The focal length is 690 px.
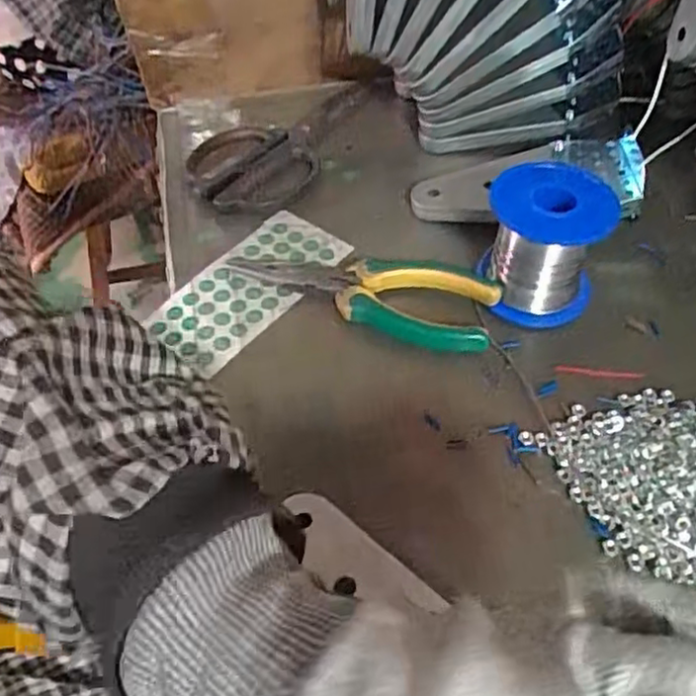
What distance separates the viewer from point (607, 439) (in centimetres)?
33.0

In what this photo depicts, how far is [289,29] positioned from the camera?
518 mm

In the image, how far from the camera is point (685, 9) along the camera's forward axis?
0.404 meters

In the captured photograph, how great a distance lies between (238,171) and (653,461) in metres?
0.307

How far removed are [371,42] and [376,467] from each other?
25.4 cm

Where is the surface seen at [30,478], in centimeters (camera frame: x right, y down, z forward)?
(-8.7, 3.6, 19.0)

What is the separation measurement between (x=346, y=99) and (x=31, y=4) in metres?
0.606

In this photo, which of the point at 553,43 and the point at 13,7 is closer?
the point at 553,43

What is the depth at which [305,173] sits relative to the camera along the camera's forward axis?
0.462m

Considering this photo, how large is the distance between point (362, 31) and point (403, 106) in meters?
0.125

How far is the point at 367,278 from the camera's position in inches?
15.28

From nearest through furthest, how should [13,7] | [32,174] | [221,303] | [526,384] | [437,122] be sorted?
[526,384] → [221,303] → [437,122] → [13,7] → [32,174]

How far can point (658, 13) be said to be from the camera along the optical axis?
43.8 centimetres

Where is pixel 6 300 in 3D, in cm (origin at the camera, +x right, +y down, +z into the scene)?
(-12.1, -1.7, 24.4)

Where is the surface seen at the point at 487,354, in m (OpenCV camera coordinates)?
(0.074, 0.003, 0.367)

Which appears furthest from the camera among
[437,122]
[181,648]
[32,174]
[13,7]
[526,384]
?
[32,174]

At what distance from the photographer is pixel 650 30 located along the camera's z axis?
1.465 feet

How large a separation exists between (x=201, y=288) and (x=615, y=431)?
0.787 feet

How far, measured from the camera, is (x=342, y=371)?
0.360 m

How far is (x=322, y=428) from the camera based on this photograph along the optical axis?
13.25 inches

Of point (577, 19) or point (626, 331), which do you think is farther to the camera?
point (577, 19)

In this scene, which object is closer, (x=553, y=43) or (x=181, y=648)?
(x=181, y=648)

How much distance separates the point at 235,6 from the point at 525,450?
15.16 inches
